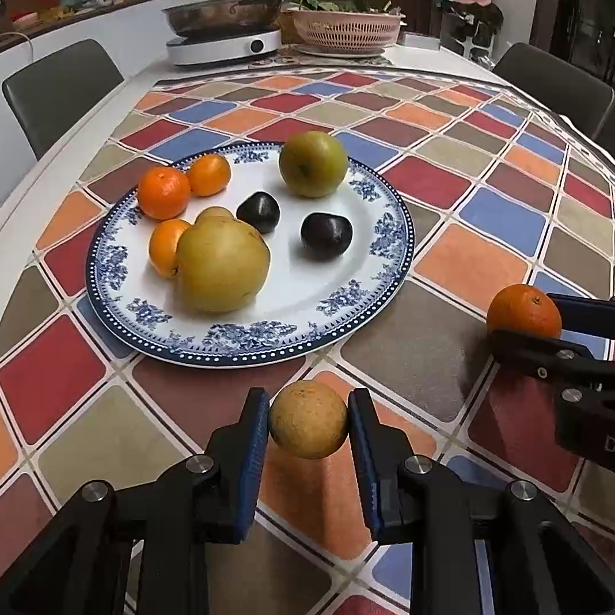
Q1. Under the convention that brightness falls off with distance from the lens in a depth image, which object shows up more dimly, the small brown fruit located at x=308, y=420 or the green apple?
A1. the green apple

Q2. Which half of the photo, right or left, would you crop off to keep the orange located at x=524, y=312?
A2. left

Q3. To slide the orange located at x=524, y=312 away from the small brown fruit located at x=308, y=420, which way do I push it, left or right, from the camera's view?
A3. right

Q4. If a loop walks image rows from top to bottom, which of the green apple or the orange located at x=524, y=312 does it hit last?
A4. the orange

